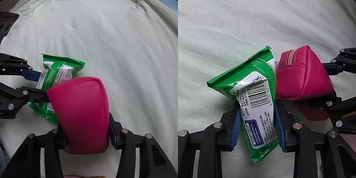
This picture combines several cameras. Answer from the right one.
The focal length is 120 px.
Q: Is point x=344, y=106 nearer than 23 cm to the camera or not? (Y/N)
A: Y.
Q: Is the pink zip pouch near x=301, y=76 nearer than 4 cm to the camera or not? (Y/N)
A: N.
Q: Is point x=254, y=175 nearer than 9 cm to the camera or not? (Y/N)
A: N.
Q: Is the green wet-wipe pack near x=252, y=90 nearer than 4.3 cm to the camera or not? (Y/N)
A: N.
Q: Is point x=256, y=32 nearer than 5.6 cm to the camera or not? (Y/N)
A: N.
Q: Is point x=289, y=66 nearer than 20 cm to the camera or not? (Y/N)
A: Y.
